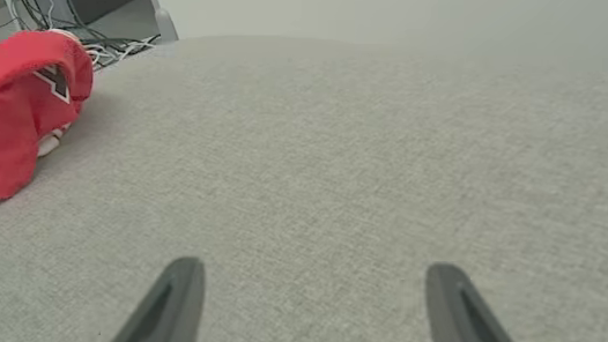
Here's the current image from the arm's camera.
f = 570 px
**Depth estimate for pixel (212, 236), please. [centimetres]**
In camera coordinates, pixel (212, 236) has a depth of 23.7 centimeters.

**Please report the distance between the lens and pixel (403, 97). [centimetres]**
From the lens, pixel (403, 97) is about 32.4 centimeters away.

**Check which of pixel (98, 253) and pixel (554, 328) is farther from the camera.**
Of pixel (98, 253) and pixel (554, 328), the more distant from the viewpoint is pixel (98, 253).

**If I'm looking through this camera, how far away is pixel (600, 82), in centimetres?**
Pixel (600, 82) is at a depth of 30.2 centimeters.

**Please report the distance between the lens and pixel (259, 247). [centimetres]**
Relative to the camera, pixel (259, 247) sits at a depth of 22.2 centimeters.

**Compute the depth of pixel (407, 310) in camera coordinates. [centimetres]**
The distance from the camera to pixel (407, 310) is 17.6 centimeters.

